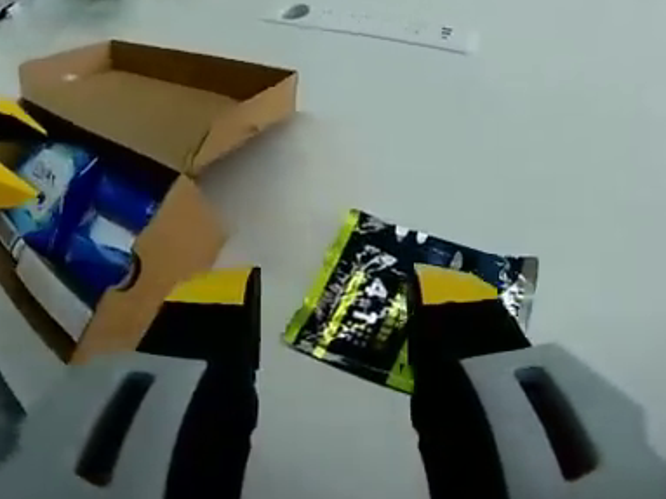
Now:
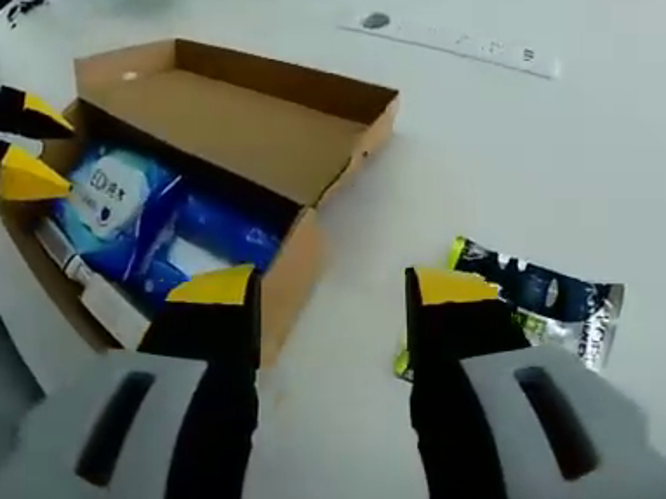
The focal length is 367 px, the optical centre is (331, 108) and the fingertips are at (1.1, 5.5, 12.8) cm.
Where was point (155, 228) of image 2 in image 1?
[81, 209]
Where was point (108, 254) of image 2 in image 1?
[41, 233]
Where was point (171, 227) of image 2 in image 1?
[94, 207]
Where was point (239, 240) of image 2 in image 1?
[140, 213]
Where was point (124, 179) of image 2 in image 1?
[57, 167]
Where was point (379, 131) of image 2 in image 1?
[273, 108]
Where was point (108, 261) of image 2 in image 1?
[38, 237]
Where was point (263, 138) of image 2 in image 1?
[169, 121]
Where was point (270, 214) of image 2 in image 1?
[165, 187]
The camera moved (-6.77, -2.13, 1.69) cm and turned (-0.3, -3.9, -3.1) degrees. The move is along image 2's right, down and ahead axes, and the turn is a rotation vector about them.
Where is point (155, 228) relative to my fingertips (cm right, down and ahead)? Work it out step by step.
Same point in image 1: (81, 209)
Lens distortion: too large to triangulate
Estimated depth ≈ 24.8 cm
Right of the camera ≈ -13.5 cm
Down from the camera ≈ 9.2 cm
From the fingertips = (right, down, depth) - fingertips = (-13.5, 9.2, 24.8) - (1.1, 5.5, 12.8) = (-14.6, 3.7, 12.0) cm
Between the fingers? no
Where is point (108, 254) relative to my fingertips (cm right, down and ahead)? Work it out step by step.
Same point in image 1: (41, 233)
Lens distortion: too large to triangulate
Estimated depth ≈ 23.5 cm
Right of the camera ≈ -17.7 cm
Down from the camera ≈ 11.6 cm
From the fingertips = (right, down, depth) - fingertips = (-17.7, 11.6, 23.5) - (1.1, 5.5, 12.8) = (-18.8, 6.1, 10.7) cm
Between the fingers? no
